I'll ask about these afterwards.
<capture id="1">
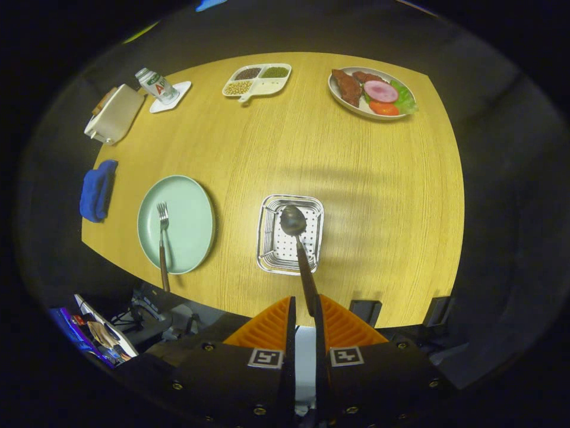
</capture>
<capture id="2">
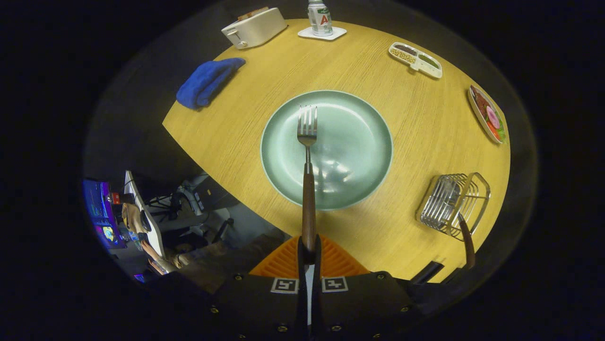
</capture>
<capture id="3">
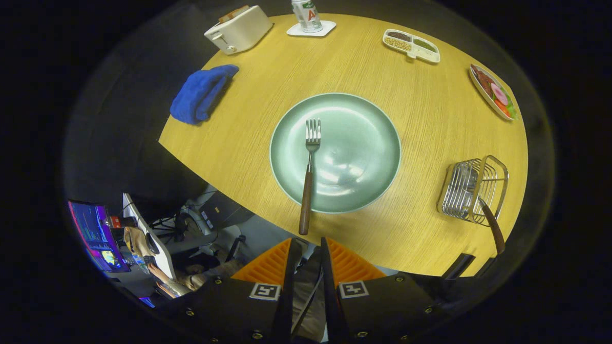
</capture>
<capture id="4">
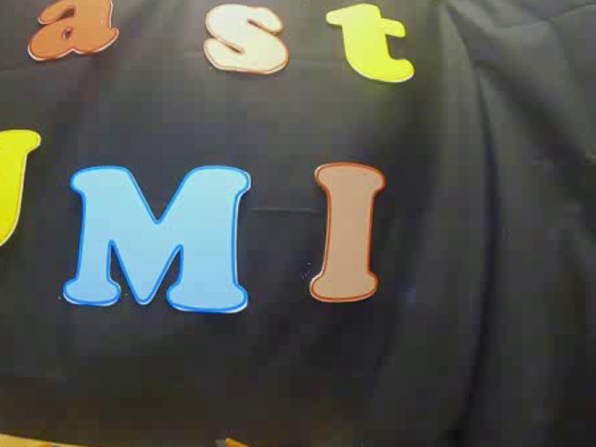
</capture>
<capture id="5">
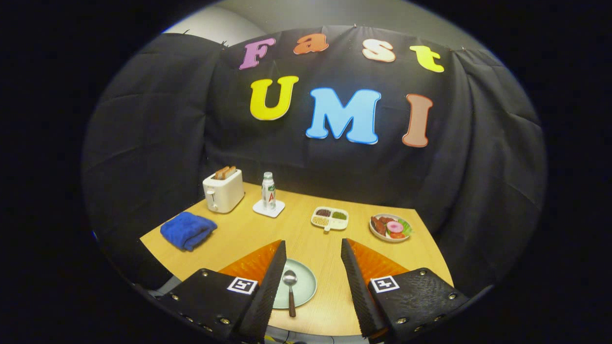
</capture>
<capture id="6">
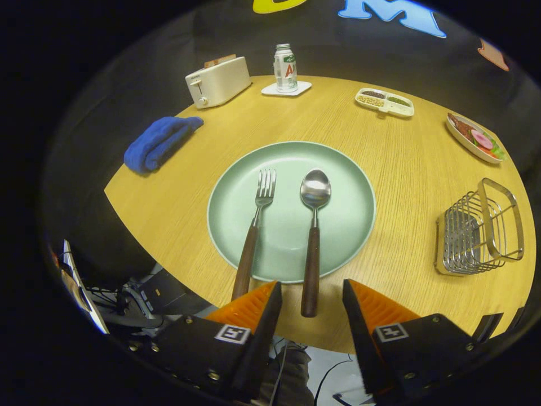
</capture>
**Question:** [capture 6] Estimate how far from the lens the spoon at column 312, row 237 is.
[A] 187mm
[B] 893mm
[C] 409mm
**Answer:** A

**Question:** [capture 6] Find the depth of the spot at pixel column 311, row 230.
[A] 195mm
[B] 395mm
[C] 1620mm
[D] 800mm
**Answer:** A

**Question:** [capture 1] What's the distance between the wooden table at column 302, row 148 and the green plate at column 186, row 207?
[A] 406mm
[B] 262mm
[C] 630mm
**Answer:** B

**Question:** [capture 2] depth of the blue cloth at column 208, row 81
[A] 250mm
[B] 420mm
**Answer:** A

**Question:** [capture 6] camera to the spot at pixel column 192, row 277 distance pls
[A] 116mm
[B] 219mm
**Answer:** B

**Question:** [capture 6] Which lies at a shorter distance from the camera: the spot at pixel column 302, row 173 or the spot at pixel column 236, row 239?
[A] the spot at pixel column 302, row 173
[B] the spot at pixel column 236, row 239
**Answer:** B

